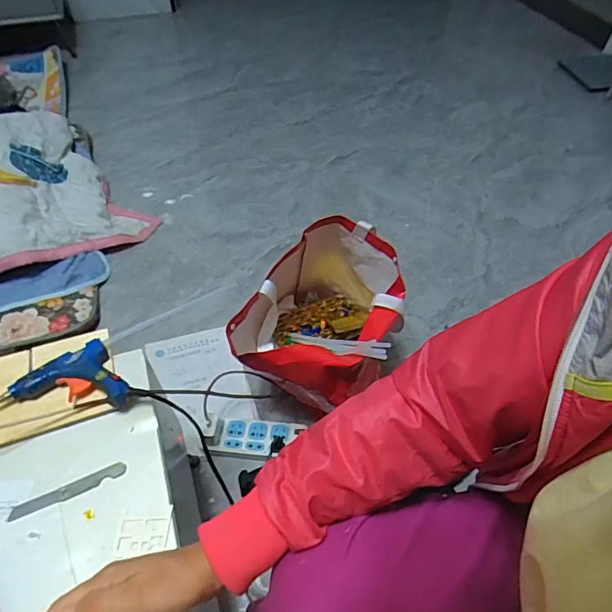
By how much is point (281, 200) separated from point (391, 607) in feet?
3.554

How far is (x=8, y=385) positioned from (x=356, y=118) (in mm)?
1342

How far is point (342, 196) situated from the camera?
1292mm

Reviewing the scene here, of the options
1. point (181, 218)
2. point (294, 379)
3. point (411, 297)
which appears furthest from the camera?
point (181, 218)

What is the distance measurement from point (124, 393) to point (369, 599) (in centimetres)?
34.1

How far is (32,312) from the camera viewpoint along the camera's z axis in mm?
1015

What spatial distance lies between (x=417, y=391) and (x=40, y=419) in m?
0.418

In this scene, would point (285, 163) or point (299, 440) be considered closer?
point (299, 440)

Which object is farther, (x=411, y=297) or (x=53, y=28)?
(x=53, y=28)

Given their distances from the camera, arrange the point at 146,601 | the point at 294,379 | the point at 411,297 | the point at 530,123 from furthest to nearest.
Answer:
the point at 530,123, the point at 411,297, the point at 294,379, the point at 146,601

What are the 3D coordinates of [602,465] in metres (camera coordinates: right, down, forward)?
(0.160, 0.085, 0.241)

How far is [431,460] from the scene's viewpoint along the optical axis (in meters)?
0.372

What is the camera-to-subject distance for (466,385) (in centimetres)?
32.7

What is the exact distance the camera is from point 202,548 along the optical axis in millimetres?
375

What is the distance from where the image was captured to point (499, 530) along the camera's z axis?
15.26 inches

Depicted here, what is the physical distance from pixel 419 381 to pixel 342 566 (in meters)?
0.151

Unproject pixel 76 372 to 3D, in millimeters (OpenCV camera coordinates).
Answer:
(-264, 76, 541)

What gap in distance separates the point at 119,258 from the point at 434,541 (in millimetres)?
1003

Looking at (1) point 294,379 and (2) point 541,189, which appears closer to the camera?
(1) point 294,379

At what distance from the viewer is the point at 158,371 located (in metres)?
0.957

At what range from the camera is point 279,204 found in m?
1.270

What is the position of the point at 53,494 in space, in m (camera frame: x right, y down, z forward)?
(-0.259, 0.193, 0.481)

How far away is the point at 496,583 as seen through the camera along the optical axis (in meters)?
0.366
